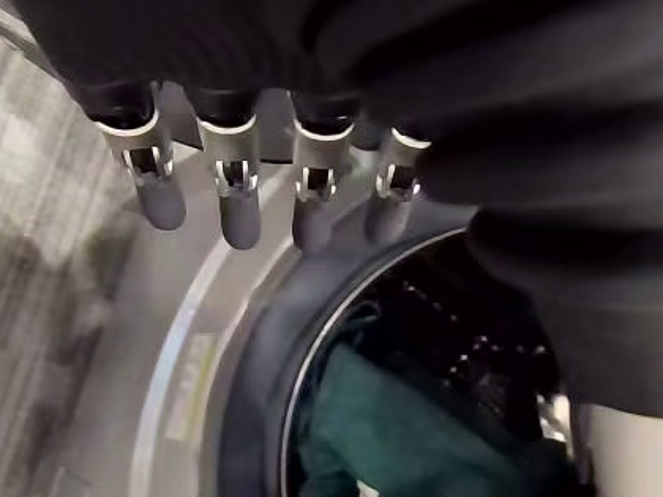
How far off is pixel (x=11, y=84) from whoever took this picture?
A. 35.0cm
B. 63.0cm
B.
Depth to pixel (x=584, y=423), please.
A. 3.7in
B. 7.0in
A.
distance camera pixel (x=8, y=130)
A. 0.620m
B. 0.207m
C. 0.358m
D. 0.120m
A.
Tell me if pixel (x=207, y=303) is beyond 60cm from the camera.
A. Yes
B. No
B.
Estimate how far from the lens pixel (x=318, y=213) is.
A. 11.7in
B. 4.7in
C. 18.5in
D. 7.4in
D.
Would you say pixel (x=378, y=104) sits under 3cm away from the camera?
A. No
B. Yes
A.
